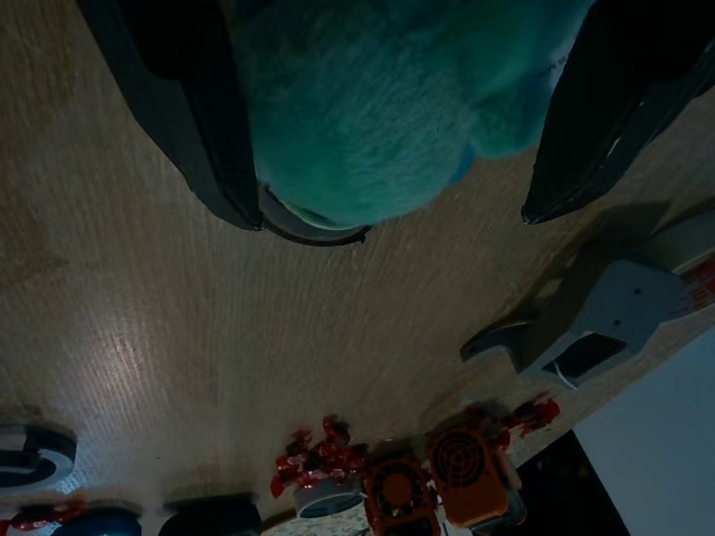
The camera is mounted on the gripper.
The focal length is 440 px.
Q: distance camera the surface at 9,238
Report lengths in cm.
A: About 15.6 cm
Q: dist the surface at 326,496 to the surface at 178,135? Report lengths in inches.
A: About 17.8 in
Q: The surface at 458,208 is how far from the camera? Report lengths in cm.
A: About 20.2 cm
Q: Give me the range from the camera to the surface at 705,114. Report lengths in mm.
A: About 194 mm
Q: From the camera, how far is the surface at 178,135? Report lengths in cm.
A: About 7.1 cm
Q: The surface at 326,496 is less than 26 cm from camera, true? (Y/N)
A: N
